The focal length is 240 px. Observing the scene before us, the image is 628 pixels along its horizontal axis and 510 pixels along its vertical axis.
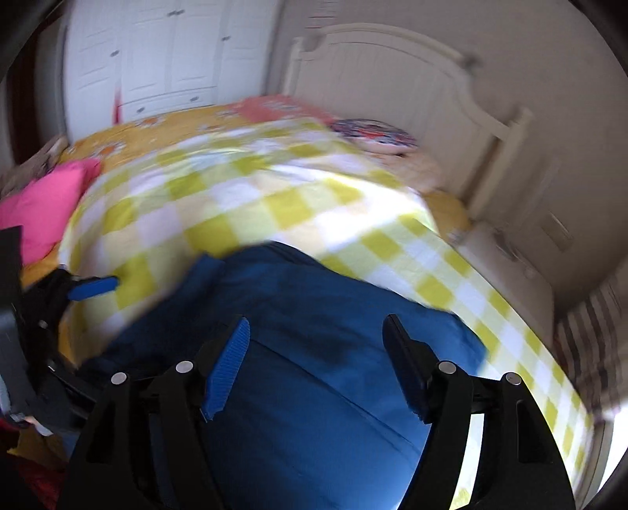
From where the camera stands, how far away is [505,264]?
0.696m

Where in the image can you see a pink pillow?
[47,204]

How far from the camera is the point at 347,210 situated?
1.262 ft

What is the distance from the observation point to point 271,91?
63.26 inches

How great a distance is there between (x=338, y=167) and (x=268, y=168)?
125mm

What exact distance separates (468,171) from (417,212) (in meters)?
0.685

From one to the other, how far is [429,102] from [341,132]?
0.470 meters

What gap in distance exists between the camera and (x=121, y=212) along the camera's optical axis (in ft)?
0.840

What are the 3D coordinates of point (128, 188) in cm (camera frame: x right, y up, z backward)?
(-29.6, 11.0, -28.2)

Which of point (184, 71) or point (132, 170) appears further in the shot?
point (184, 71)

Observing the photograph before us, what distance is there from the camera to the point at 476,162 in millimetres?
818

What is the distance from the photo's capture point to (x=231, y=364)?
3.29 inches

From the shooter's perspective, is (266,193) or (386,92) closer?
(266,193)

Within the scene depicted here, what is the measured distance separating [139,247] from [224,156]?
21.1cm

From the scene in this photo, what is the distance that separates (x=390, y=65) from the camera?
0.872 m

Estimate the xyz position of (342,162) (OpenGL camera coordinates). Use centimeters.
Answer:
(4.5, 17.7, -42.0)

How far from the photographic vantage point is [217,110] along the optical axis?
43.66 inches

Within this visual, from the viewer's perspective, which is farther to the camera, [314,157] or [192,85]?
[192,85]

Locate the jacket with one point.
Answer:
(314, 377)
